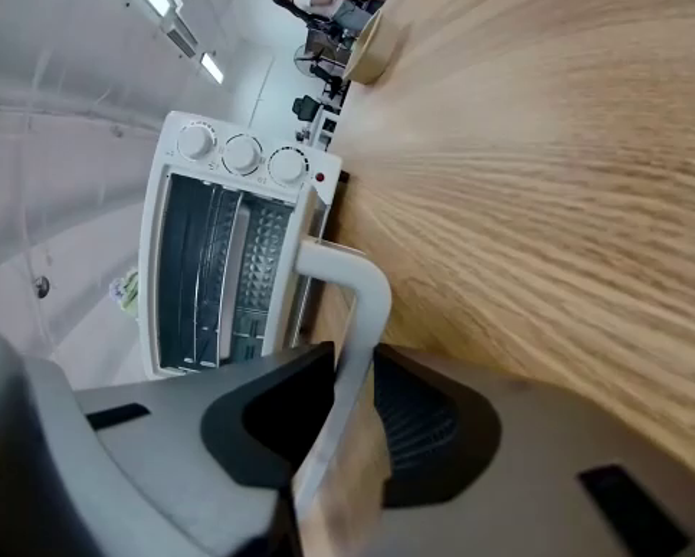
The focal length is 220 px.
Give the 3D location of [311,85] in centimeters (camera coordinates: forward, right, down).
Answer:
(432.7, -101.2, -502.0)

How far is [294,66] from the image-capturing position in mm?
3909

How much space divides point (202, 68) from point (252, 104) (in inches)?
61.22

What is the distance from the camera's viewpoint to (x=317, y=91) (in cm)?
446.0

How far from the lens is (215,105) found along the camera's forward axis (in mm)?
3892

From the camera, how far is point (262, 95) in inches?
162.90

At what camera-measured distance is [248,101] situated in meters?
4.109

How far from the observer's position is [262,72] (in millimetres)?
3779

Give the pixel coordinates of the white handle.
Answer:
(359, 313)

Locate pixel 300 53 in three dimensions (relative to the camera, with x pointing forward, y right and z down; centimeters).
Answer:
(340.7, -119.5, -517.8)

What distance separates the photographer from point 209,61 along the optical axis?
2.294 metres

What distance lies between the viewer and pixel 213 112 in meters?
3.978
